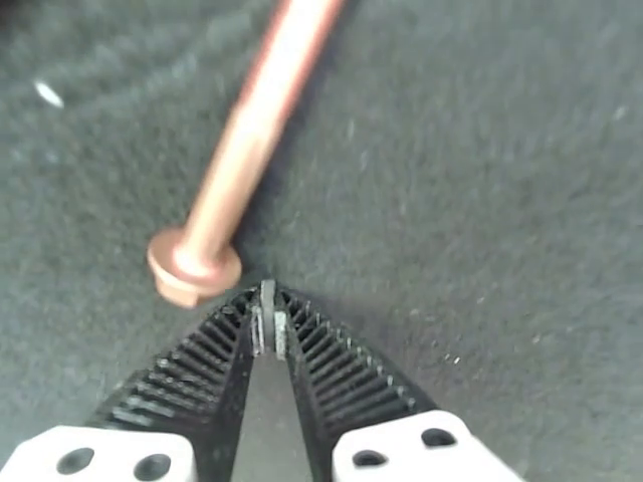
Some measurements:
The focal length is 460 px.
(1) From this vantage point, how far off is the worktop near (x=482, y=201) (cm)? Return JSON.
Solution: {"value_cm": 10.6}
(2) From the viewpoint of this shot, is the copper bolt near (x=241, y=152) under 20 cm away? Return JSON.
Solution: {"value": true}
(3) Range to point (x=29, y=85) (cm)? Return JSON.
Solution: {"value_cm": 9.8}
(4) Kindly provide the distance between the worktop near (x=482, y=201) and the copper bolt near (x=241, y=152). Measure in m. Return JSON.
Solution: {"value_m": 0.056}
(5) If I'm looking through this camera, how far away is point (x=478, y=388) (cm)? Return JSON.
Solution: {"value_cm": 14.3}
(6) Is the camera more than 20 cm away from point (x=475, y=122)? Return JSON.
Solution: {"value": false}
